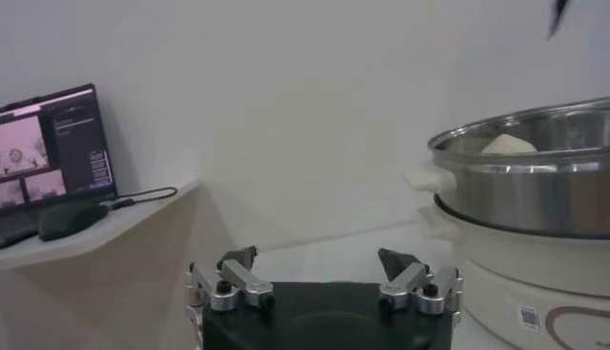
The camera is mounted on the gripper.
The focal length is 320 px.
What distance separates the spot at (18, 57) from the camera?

Somewhere near 722 millimeters.

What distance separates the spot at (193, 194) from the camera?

Somewhere near 735 millimeters.

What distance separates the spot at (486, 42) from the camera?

Somewhere near 614 millimeters.

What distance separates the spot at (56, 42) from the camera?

Somewhere near 706 millimeters.

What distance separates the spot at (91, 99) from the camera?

Somewhere near 690 millimeters.

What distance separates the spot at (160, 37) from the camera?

Somewhere near 677 millimeters.

